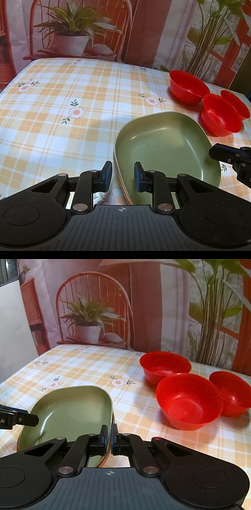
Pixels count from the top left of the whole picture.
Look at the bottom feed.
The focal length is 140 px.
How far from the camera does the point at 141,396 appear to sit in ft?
0.989

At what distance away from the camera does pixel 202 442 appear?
8.04 inches

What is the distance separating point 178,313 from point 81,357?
1.205 feet

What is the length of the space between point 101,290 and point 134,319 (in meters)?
0.179

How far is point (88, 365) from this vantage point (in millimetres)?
420

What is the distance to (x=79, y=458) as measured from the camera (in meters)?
0.061

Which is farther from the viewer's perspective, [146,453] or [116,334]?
[116,334]

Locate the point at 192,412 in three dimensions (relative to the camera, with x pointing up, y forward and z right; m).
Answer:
(-0.050, 0.249, 0.128)

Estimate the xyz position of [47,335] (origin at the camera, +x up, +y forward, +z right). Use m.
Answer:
(0.311, 0.759, -0.464)

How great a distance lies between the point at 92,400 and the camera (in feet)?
0.685

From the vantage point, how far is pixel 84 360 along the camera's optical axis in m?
0.450

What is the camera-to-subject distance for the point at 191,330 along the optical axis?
446 millimetres

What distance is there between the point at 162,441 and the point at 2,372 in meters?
1.179

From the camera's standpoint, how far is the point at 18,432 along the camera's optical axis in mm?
227

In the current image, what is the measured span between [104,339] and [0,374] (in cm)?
85.0

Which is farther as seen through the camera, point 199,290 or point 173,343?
point 173,343

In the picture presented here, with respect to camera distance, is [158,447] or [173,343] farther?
[173,343]

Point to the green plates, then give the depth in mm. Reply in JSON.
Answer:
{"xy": [73, 409], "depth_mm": 204}
